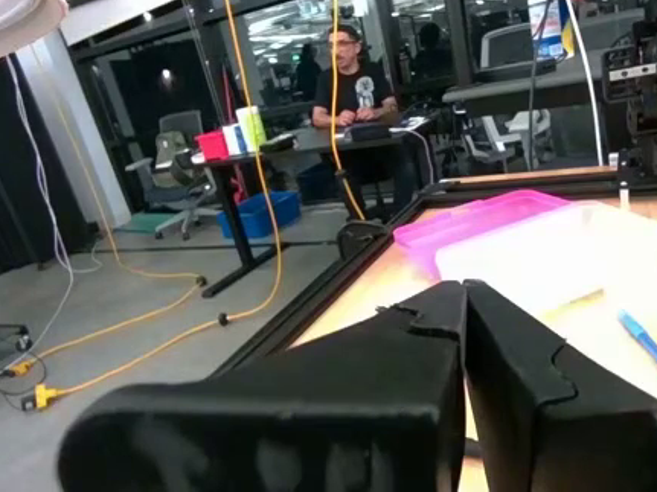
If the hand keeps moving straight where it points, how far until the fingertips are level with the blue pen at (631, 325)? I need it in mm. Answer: Roughly 260 millimetres.
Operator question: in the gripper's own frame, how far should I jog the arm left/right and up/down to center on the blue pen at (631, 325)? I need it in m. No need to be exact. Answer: You'd move 0.18 metres to the right and 0.16 metres down.
